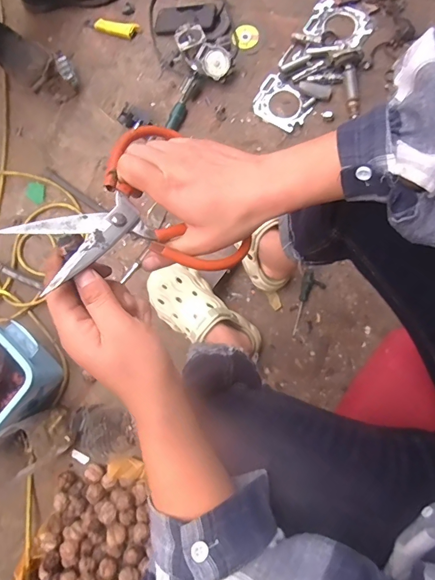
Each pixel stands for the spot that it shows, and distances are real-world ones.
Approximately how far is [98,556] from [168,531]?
0.669 metres

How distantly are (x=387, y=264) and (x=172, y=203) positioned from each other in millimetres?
226

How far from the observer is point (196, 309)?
0.735m

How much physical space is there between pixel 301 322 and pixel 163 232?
55.5cm

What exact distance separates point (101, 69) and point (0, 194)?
14.90 inches

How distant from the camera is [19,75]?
878mm

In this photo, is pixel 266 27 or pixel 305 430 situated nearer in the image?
pixel 305 430

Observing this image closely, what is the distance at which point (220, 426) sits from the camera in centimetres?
35.9

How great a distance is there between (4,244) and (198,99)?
0.558 m

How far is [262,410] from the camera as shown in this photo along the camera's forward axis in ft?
1.244

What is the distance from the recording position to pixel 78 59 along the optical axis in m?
0.935

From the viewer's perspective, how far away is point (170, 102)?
0.895 meters

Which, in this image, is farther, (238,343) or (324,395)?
(324,395)

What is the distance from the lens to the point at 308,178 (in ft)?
1.002

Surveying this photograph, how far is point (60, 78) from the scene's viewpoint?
0.888 m

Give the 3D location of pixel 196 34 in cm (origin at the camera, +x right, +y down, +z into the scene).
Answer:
(-4.6, -55.9, 83.8)

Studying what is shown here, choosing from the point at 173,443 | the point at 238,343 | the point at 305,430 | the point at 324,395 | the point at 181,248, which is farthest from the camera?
the point at 324,395

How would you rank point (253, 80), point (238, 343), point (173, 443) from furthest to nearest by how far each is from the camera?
point (253, 80) → point (238, 343) → point (173, 443)

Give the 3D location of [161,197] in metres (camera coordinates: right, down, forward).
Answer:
(-0.045, -0.076, 0.318)

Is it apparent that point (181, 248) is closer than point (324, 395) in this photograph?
Yes

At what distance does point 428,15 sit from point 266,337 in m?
0.767

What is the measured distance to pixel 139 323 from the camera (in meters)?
0.287

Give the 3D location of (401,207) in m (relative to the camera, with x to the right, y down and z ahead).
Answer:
(0.139, -0.062, 0.287)
